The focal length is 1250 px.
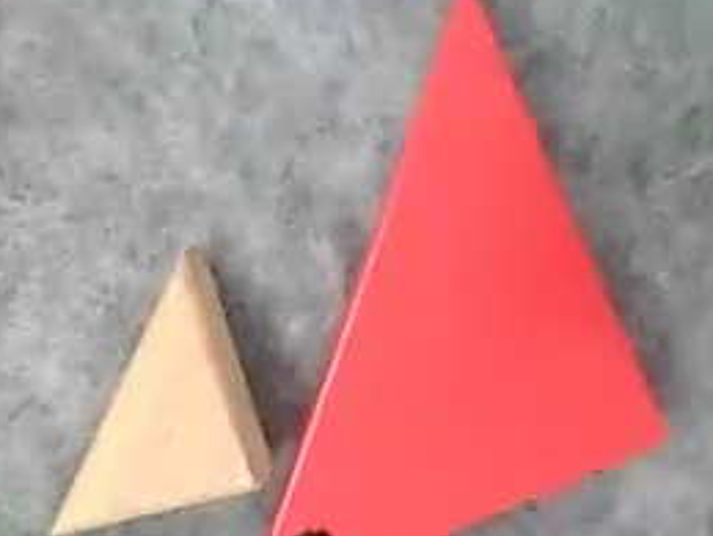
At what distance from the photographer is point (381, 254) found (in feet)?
0.564

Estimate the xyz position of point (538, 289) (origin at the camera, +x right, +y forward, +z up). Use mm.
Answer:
(25, 172, -3)

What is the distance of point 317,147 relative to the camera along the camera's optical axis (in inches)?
6.75

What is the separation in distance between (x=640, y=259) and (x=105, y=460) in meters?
0.082

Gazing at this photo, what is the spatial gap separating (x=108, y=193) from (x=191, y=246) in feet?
0.043

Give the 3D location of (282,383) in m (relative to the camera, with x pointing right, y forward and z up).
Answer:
(-0.011, 0.182, -0.017)

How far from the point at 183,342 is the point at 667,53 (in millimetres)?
76

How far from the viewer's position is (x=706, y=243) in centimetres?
17.4

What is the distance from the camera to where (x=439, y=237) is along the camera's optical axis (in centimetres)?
17.1

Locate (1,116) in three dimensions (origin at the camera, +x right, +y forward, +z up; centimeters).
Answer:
(-4.8, 17.1, 2.0)

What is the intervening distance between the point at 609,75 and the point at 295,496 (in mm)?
74

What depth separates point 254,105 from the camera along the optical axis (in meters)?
0.170

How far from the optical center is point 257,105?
0.170m

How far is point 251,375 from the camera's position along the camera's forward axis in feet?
0.596

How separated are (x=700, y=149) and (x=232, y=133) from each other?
0.063m

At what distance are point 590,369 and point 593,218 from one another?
21 millimetres

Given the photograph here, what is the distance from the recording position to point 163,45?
0.168 m

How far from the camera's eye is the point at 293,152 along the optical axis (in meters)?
0.172
